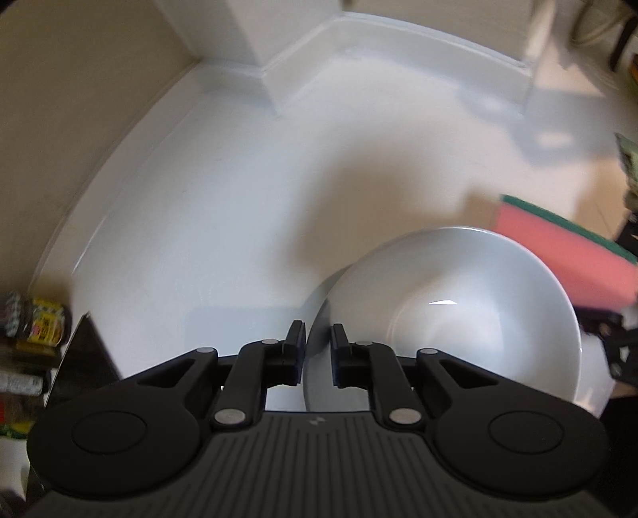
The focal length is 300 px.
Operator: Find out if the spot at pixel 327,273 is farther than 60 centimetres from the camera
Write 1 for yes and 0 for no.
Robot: 0
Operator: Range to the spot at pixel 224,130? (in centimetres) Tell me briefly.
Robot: Seen from the camera, the spot at pixel 224,130 lies at a depth of 33.1 centimetres.
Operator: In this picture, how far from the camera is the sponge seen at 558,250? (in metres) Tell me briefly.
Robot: The estimated depth of the sponge seen at 558,250 from the camera is 0.135 metres.
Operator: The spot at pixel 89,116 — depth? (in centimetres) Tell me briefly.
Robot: The camera sees the spot at pixel 89,116 at a depth of 25.6 centimetres.
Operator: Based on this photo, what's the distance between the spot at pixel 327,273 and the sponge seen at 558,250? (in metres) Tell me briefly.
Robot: distance from the spot at pixel 327,273 to the sponge seen at 558,250 is roughly 0.174 metres
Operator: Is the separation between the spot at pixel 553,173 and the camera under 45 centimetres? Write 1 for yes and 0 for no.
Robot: 1
